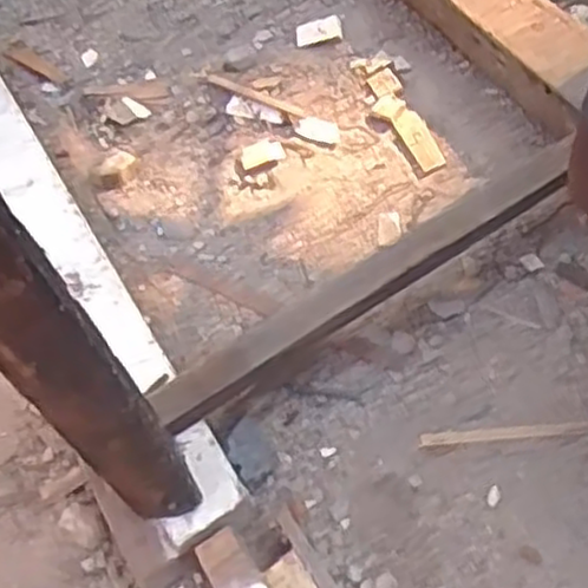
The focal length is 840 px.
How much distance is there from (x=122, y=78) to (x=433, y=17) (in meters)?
0.448

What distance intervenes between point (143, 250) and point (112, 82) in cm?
31.3

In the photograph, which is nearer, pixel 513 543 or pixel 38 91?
pixel 513 543

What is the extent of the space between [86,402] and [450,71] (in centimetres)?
72.6

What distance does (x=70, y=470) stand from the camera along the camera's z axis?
0.896 metres

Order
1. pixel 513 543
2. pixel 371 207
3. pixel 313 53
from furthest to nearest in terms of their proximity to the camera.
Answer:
pixel 313 53, pixel 371 207, pixel 513 543

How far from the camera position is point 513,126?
1.034 meters

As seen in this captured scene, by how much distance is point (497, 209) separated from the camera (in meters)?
0.863

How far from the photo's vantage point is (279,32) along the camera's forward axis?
1.209 metres

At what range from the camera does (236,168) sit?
110.1cm

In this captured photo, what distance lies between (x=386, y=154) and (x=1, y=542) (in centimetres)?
60.1

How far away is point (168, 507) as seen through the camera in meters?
0.761

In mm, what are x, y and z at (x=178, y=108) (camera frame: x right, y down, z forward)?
(-155, -256, 1175)

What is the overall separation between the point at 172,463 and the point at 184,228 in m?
0.413

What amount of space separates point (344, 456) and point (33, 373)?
1.284 ft

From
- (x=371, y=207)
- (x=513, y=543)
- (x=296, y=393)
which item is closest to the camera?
(x=513, y=543)

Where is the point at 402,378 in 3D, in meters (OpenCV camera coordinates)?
(0.117, 0.089, 0.906)

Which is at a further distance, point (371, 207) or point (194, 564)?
point (371, 207)

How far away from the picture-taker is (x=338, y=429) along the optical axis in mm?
880

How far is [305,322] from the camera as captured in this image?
83.1cm

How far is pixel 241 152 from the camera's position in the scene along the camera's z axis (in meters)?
1.109

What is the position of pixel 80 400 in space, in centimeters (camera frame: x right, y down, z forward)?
(-13.5, 6.7, 58.8)

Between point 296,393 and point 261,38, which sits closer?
point 296,393
